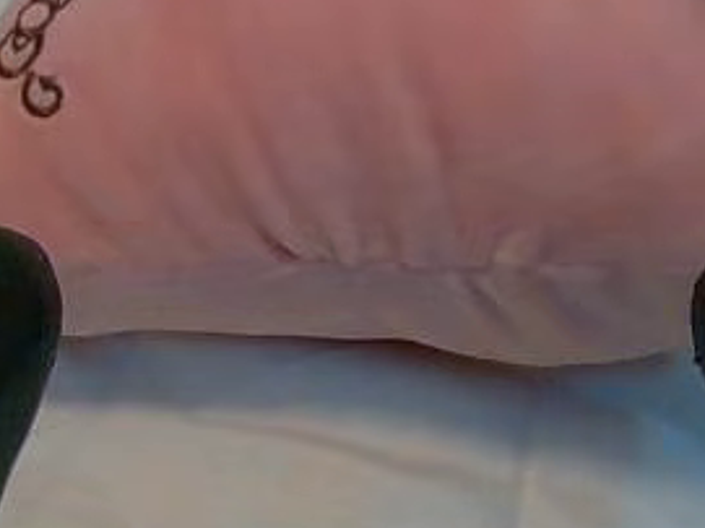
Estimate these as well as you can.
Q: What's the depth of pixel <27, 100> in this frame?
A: About 26.8 centimeters.
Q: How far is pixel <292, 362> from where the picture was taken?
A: About 30.0 centimeters.
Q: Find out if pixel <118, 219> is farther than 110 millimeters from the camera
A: Yes.
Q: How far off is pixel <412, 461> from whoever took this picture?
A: About 28.1 centimeters.
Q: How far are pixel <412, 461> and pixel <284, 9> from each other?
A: About 12.0 centimeters.
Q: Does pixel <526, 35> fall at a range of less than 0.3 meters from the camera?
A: Yes.
